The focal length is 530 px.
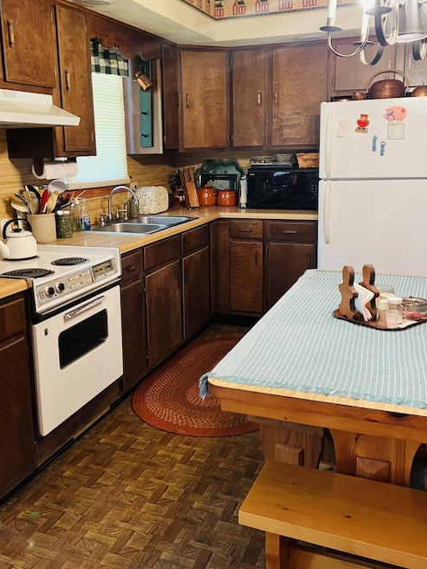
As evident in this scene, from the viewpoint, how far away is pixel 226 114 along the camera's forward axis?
434 centimetres

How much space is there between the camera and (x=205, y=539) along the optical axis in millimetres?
2003

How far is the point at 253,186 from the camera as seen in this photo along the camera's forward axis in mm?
4285

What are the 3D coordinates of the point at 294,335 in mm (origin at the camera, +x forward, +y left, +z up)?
(1729, -260, -163)

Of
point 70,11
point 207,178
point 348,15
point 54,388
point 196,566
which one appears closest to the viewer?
point 196,566

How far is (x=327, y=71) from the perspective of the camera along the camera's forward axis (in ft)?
13.2

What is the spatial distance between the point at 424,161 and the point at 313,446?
2.37 meters

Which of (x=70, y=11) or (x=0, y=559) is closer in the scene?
(x=0, y=559)

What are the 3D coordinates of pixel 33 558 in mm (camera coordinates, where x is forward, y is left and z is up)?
(1919, 642, -973)

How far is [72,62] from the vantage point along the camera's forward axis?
2.88 metres

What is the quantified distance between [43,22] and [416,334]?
2.33m

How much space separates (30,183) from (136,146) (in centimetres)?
119

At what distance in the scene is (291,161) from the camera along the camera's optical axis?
14.9 ft

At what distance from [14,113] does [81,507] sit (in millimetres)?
1690

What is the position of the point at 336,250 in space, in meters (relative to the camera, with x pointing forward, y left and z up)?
(3.76, -0.86, 0.24)

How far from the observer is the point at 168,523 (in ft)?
6.89

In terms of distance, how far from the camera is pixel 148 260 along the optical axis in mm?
3183

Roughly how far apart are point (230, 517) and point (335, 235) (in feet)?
7.21

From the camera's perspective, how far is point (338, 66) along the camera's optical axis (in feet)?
13.1

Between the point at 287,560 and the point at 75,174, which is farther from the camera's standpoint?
the point at 75,174

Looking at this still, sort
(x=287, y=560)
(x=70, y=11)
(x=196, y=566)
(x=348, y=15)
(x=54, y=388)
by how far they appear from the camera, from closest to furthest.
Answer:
(x=287, y=560) < (x=196, y=566) < (x=54, y=388) < (x=70, y=11) < (x=348, y=15)

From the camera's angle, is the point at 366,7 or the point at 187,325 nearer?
the point at 366,7

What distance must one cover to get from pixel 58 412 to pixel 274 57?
3179 millimetres
